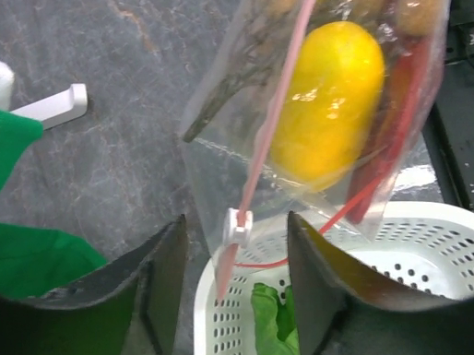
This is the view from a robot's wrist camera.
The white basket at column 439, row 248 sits 30 centimeters from the camera.
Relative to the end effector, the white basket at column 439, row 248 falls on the right.
